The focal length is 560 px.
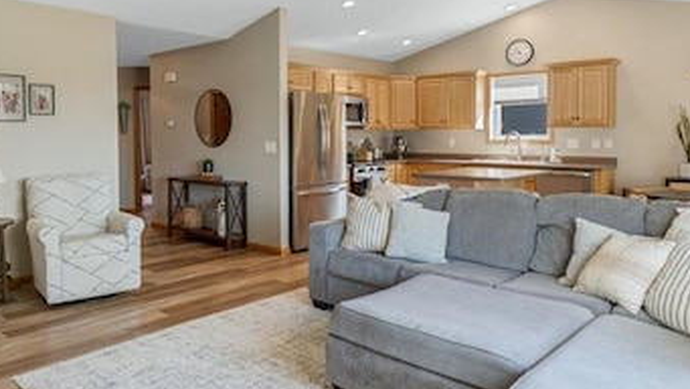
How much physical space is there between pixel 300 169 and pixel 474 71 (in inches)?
133

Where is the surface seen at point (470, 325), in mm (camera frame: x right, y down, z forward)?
(531, 560, 2614)

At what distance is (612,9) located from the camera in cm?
706

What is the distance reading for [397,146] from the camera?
8867 millimetres

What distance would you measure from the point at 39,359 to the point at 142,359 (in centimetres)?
61

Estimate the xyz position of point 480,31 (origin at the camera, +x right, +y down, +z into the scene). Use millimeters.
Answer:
(1889, -2343, 8085)

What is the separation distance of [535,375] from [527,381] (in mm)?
52

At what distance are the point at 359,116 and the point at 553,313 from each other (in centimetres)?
525

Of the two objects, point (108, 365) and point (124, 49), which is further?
point (124, 49)

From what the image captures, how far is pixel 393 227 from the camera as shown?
4.00 m

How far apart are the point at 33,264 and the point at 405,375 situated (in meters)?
3.30

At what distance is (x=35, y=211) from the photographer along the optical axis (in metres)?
4.41

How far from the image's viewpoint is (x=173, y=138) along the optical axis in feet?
23.1

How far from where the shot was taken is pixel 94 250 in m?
4.16

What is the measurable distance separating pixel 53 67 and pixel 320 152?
2906mm

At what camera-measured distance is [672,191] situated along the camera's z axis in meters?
5.45

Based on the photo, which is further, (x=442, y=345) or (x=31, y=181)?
(x=31, y=181)

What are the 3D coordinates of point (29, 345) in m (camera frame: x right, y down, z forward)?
(-1.98, 0.94, 3.39)

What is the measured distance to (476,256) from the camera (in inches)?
155

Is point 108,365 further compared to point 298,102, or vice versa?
point 298,102

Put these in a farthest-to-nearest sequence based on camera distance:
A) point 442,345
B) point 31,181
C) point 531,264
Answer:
1. point 31,181
2. point 531,264
3. point 442,345

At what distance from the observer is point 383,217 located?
13.4 ft

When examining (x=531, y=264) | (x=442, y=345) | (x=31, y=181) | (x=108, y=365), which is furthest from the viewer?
(x=31, y=181)
